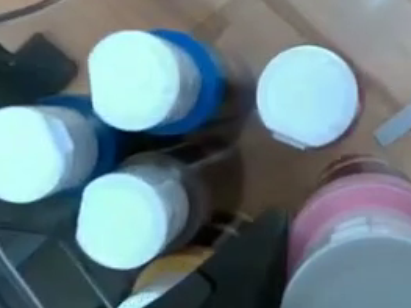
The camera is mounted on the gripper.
depth from camera for the small pink paint bottle seen at 371,222
Tell me briefly. -> About 7.6 cm from the camera.
Give me the range from the camera to point 291,266. Tell me briefly. -> Roughly 8.9 cm from the viewpoint.
Report the depth value at point 172,161. Tell me briefly. -> Approximately 16.9 cm.
Report the depth value at point 272,72. Answer in a sentence. -> It's 13.1 cm away.
